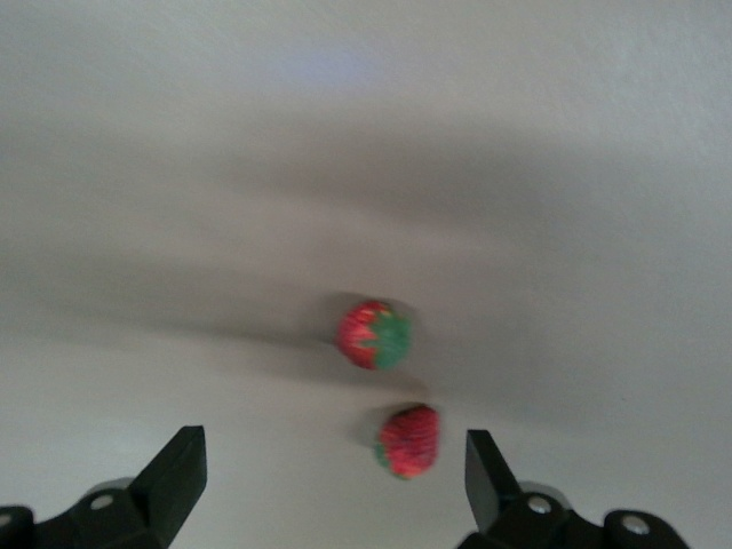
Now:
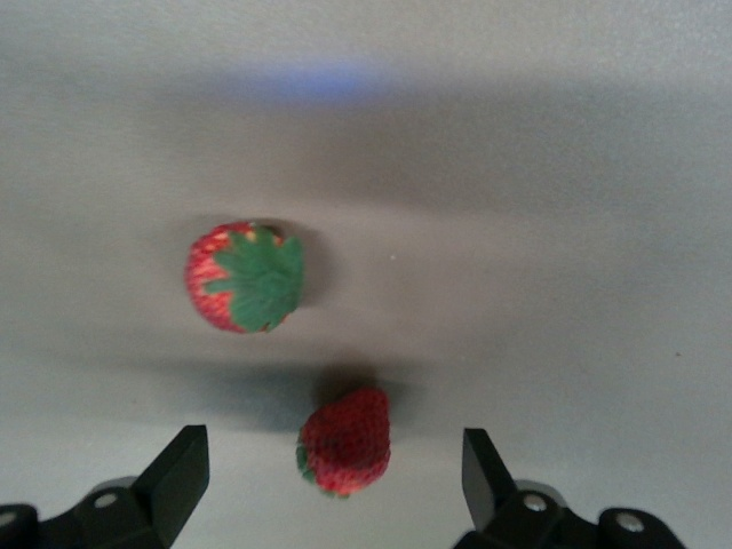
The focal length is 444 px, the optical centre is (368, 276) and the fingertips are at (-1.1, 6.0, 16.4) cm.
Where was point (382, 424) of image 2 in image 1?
[434, 431]
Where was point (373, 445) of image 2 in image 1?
[428, 445]
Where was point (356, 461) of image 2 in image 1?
[418, 455]
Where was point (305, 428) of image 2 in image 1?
[380, 432]
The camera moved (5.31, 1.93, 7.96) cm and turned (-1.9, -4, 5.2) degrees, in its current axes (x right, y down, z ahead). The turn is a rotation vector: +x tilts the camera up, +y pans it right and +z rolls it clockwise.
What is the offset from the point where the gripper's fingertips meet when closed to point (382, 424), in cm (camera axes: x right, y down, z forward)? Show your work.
Match in image 1: (434, 431)
Lens distortion: small
With the camera's turn undone = (434, 431) rotated by (1.9, 4, -5.2) degrees = (478, 409)
Disparity in x = 478 − 382 = 96 px
Pixels from centre = 478 − 368 = 110 px
Depth = (focal length × move right − pixels from centre × move ahead) / disparity = (444 × 5.31 − 110 × 7.96) / 96 = (2357.64 − 875.6) / 96 = 1482.04 / 96 = 15.4 cm
Right of the camera = (x − centre x) × depth / focal length = (382 − 368) × 15.4 / 444 = 0.5 cm
Down from the camera = (y − centre y) × depth / focal length = (424 − 276) × 15.4 / 444 = 5.1 cm
From the fingertips = (right, down, depth) − fingertips = (0.5, 5.1, 15.4) − (-1.1, 6.0, 16.4) = (1.6, -0.9, -1.0) cm
Between the fingers? yes
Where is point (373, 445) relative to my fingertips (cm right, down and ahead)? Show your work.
Match in image 1: (428, 445)
Lens distortion: small
With the camera's turn undone = (428, 445) rotated by (1.9, 4, -5.2) degrees = (473, 423)
Disparity in x = 473 − 373 = 100 px
Pixels from centre = 473 − 368 = 105 px
Depth = (focal length × move right − pixels from centre × move ahead) / disparity = (444 × 5.31 − 105 × 7.96) / 100 = (2357.64 − 835.8) / 100 = 1521.84 / 100 = 15.2 cm
Right of the camera = (x − centre x) × depth / focal length = (373 − 368) × 15.2 / 444 = 0.2 cm
Down from the camera = (y − centre y) × depth / focal length = (445 − 276) × 15.2 / 444 = 5.8 cm
From the fingertips = (right, down, depth) − fingertips = (0.2, 5.8, 15.2) − (-1.1, 6.0, 16.4) = (1.3, -0.2, -1.2) cm
Between the fingers? yes
